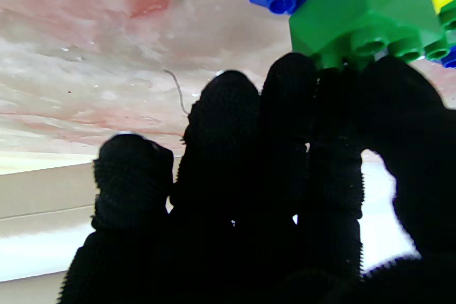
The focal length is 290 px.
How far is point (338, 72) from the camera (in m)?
0.103
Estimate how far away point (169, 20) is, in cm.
13.4
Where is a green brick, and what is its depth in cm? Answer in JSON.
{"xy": [367, 14], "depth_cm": 8.2}
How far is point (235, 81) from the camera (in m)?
0.098
